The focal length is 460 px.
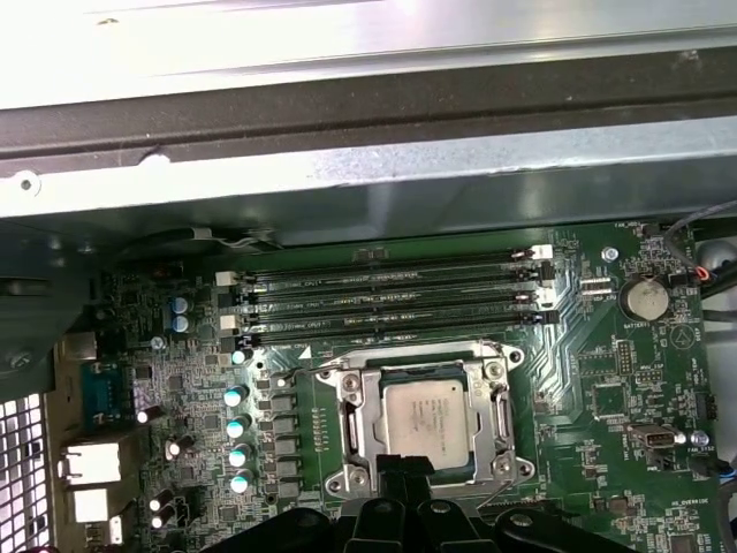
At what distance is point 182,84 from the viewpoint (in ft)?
0.26

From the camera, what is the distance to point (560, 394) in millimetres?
225

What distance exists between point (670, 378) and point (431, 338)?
12.2cm

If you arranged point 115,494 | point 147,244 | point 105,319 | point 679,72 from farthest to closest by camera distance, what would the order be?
1. point 105,319
2. point 115,494
3. point 147,244
4. point 679,72

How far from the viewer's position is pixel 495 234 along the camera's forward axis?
21.8cm

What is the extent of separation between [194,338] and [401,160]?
0.18m

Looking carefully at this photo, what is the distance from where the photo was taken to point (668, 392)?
0.736 feet

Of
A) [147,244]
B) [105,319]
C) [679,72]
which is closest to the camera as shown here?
[679,72]

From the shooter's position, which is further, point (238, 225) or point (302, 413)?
point (302, 413)

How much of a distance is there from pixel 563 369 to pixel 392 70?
0.625 feet

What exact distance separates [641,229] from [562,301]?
0.178 ft

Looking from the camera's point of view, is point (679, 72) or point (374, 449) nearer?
point (679, 72)

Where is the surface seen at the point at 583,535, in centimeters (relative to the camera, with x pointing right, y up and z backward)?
(4.6, -5.4, -9.6)

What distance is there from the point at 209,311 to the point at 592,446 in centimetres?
20.2

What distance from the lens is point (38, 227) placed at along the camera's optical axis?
0.456ft

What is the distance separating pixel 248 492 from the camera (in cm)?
22.4

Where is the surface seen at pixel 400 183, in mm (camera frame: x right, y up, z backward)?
(6, 18, -82)

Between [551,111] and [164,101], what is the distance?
0.07 m

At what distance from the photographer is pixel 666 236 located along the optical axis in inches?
8.31

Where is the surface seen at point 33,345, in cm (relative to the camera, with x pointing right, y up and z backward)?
(-12.2, -2.3, -16.4)

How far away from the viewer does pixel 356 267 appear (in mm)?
225

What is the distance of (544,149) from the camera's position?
0.08m

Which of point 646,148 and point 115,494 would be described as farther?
point 115,494
